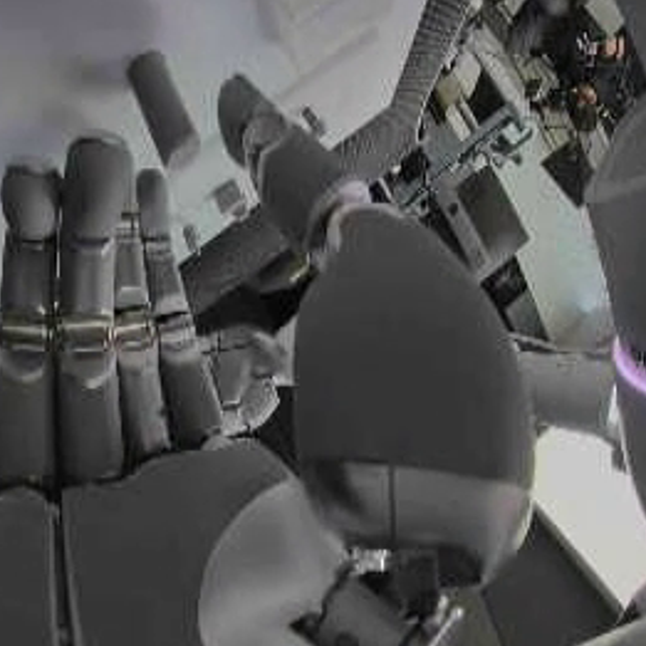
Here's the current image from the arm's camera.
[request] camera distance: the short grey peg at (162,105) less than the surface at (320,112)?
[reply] yes
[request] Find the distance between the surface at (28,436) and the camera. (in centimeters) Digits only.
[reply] 6.0
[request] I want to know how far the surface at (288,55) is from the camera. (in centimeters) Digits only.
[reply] 16.9
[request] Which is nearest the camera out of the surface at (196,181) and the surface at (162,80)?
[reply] surface at (162,80)
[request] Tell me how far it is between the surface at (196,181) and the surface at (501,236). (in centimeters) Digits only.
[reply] 137.1
